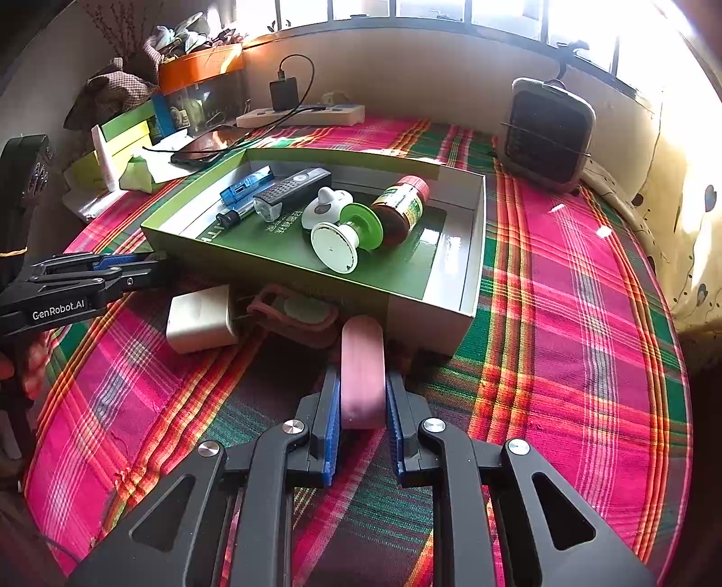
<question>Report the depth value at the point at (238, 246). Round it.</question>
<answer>19 centimetres.</answer>
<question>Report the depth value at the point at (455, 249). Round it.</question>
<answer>19 centimetres.</answer>
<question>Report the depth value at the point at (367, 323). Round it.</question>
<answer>12 centimetres.</answer>
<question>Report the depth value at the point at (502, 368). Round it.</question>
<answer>13 centimetres.</answer>
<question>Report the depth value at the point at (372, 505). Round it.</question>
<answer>9 centimetres.</answer>
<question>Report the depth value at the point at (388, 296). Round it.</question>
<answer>12 centimetres.</answer>
